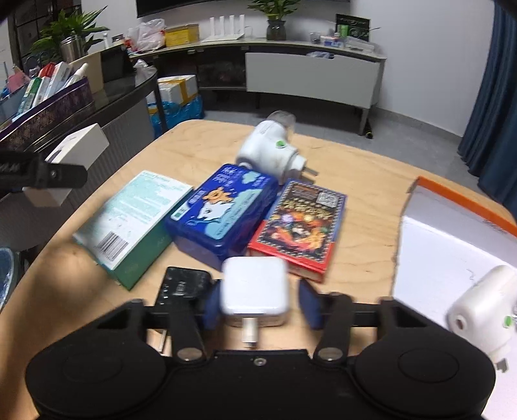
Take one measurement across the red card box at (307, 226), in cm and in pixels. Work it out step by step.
True span ≈ 5.5 cm
Opposite edges: (271, 209), (335, 240)
Span in pixels = √((335 - 271)² + (240 - 209)²) = 71 px
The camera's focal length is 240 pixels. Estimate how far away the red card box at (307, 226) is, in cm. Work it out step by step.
Depth = focal length · true span / span in pixels = 240 · 5.5 / 71 = 18.6 cm
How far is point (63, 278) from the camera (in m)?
0.162
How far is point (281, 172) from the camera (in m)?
0.210
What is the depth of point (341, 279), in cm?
16.7
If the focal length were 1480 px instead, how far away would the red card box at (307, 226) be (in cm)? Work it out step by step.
Depth = focal length · true span / span in pixels = 1480 · 5.5 / 71 = 114.6 cm
